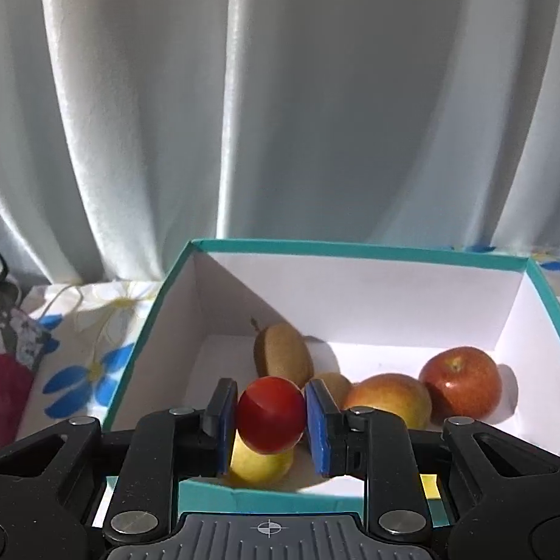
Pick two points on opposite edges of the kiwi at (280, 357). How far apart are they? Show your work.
Real size ≈ 4.5 cm
Endpoints: (254, 364), (308, 351)
Apparent size = √((308 − 254)² + (364 − 351)²) = 56 px
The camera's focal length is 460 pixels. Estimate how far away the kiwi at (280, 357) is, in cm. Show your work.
Distance = focal length × real size / apparent size = 460 × 4.5 / 56 = 37.0 cm
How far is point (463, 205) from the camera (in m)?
0.497
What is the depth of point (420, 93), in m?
0.408
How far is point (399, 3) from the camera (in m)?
0.343
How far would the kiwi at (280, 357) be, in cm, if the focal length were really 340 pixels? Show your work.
Distance = focal length × real size / apparent size = 340 × 4.5 / 56 = 27.3 cm
